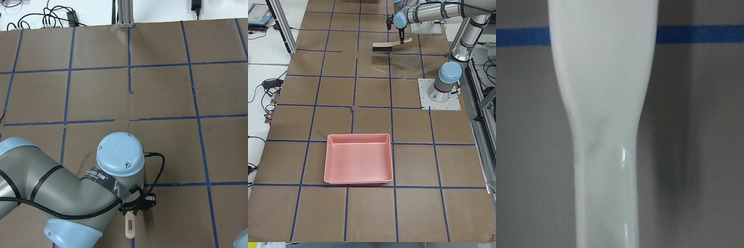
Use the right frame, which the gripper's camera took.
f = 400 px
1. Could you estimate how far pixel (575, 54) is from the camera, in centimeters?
That's 14.4 centimeters.
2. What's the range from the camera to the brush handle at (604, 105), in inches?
Maybe 5.7 inches.
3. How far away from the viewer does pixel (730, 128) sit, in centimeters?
About 25.5 centimeters.
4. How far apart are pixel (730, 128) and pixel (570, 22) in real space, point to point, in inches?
Close to 5.7 inches.
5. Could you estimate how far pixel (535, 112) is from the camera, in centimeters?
It's roughly 23.8 centimeters from the lens.
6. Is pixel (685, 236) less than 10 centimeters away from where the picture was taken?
no
